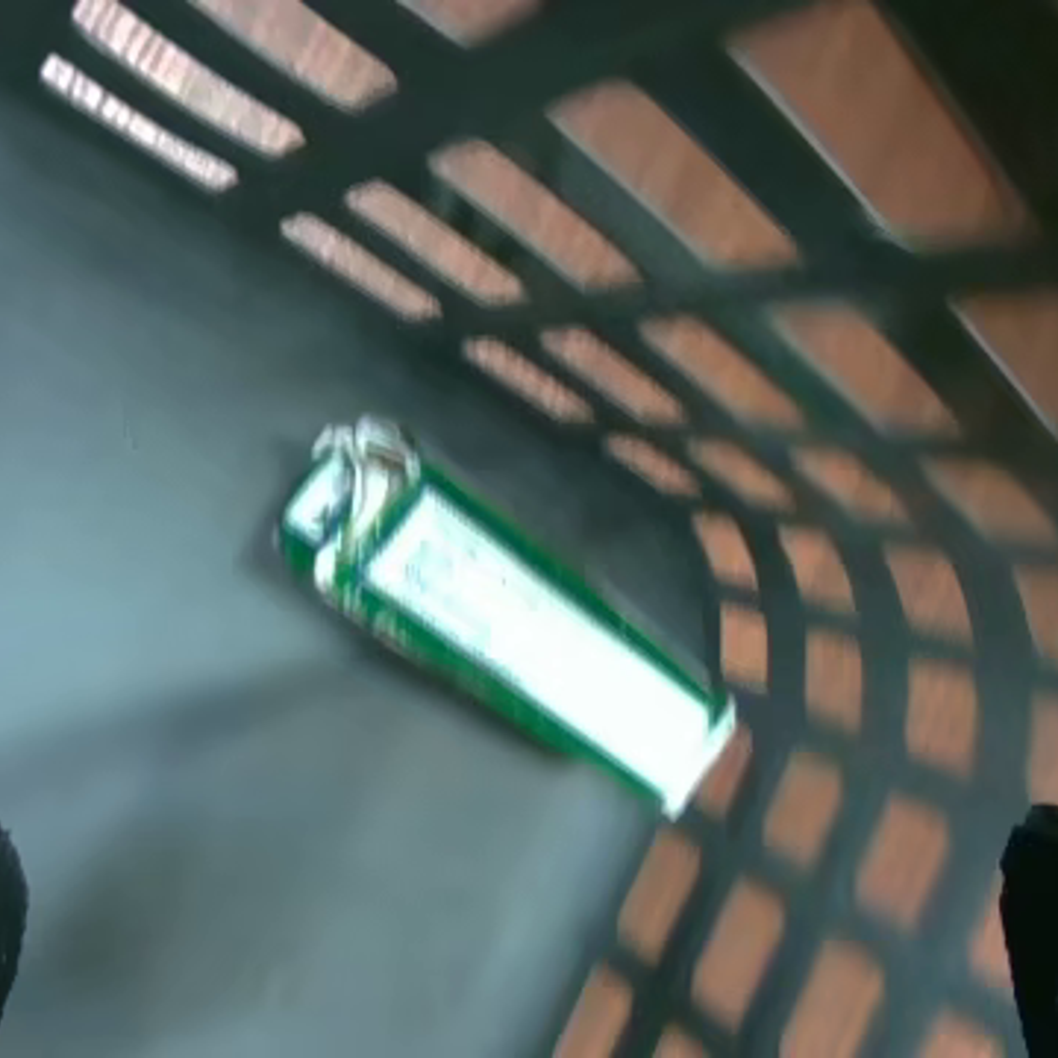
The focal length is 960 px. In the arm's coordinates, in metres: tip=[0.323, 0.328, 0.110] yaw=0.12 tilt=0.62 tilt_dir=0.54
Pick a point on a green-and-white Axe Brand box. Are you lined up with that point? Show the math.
Green-and-white Axe Brand box: at (401, 545)
Spot straight below the gripper: (225, 617)
Offset right in the image ≈ 0.020 m
Offset up in the image ≈ 0.018 m
Image right, in the arm's axes = (cos(yaw), sin(yaw)) = (cos(0.12), sin(0.12)) = (0.993, 0.120)
Image up, in the arm's axes = (-sin(yaw), cos(yaw)) = (-0.120, 0.993)
Move = offset right × image right + offset up × image up = 0.020 × (0.993, 0.120) + 0.018 × (-0.120, 0.993) = (0.018, 0.020) m
New position = tip + move = (0.323, 0.328) + (0.018, 0.020) = (0.341, 0.348) m
Distance to move = √(0.018² + 0.020²) = 0.027 m
Lined up (within 0.02 m)? 0.027 ≥ 0.02, so no
